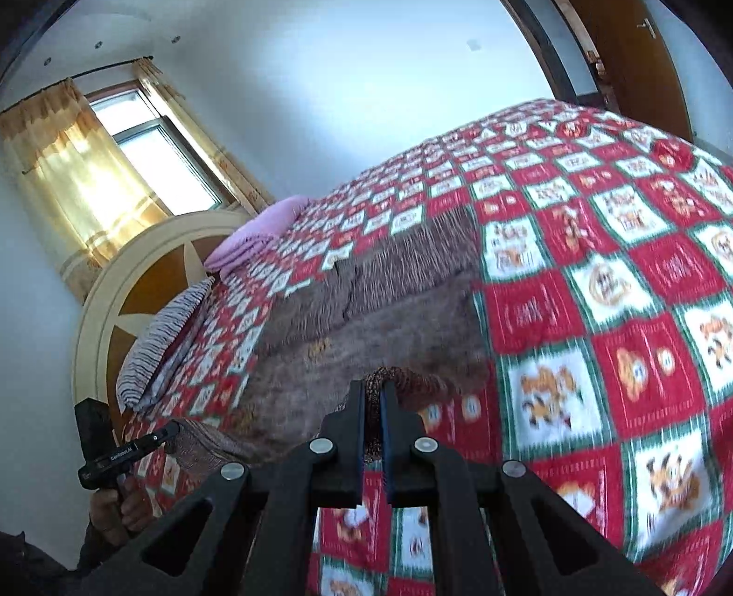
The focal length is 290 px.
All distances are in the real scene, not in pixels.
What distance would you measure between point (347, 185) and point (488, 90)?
50.86 inches

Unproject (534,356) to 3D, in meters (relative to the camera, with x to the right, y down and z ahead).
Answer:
(0.145, 0.049, 0.214)

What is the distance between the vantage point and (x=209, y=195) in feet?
5.936

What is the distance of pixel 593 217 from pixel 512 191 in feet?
0.623

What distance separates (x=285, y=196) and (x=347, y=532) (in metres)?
2.158

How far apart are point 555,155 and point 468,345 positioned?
0.499 metres

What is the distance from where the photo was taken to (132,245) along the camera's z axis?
1067mm

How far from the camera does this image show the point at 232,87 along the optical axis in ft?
5.017

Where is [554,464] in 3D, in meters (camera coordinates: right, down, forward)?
(0.133, 0.115, 0.144)

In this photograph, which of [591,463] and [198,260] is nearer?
[591,463]

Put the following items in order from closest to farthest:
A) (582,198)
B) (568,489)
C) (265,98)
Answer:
(568,489) → (582,198) → (265,98)

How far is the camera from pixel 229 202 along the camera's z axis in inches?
72.76

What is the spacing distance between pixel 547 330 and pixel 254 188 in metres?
2.059

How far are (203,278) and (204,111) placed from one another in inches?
55.49

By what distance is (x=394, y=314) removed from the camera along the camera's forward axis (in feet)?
1.227

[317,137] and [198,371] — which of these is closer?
[198,371]

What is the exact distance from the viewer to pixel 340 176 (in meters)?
1.901

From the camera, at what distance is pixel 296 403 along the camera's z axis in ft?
1.149

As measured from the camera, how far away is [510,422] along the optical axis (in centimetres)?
18.7

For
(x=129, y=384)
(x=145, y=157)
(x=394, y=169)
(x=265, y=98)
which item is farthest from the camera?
(x=265, y=98)

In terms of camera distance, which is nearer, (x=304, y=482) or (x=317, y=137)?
(x=304, y=482)

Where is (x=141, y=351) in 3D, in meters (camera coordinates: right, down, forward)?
(-0.760, 0.169, 0.734)

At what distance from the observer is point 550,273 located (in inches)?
10.46
